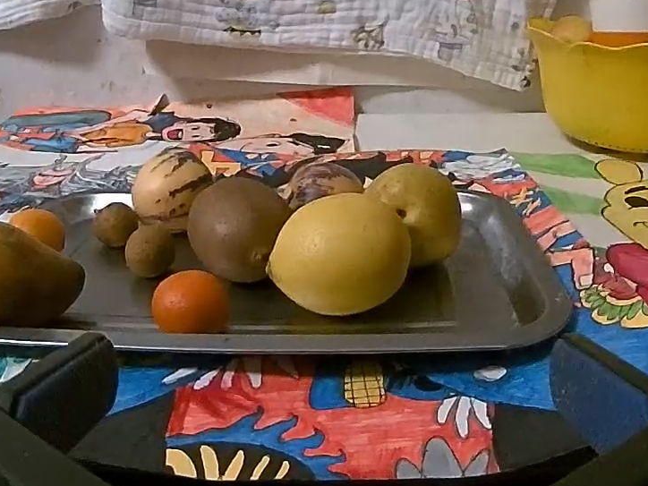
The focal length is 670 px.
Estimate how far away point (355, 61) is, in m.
0.667
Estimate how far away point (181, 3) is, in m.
0.619
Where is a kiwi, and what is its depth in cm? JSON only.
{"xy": [234, 222], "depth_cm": 32.5}
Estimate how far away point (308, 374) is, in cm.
26.2
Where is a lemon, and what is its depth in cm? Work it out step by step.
Pixel: (343, 254)
Endpoints: (285, 224), (400, 286)
Span in pixels = sqrt((400 - 285)^2 + (286 - 224)^2) = 131 px
Physical span ≈ 5.8 cm
Distance from the camera = focal length * physical span / span in pixels = 670 * 5.8 / 131 = 29.7 cm
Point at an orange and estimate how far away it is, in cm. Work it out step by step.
Pixel: (189, 302)
Endpoints: (151, 301), (227, 301)
Span in pixels = 227 - 151 = 76 px
Physical span ≈ 3.3 cm
Distance from the camera = focal length * physical span / span in pixels = 670 * 3.3 / 76 = 29.1 cm
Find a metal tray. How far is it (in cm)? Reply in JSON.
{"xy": [497, 294], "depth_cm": 31.4}
